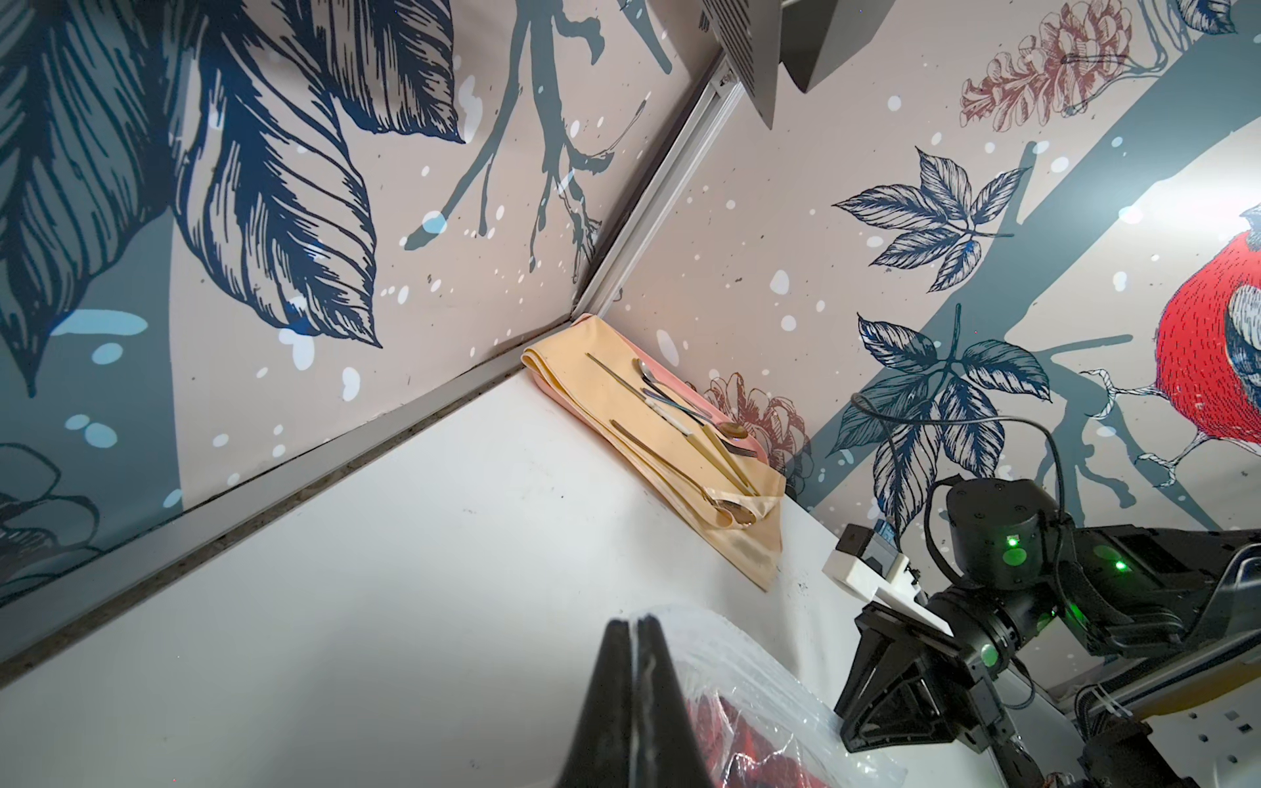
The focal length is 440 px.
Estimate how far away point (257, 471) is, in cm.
29.5
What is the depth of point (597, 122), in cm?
47.9
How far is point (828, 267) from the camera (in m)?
0.666
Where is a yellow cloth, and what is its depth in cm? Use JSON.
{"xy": [584, 387], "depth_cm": 57.5}
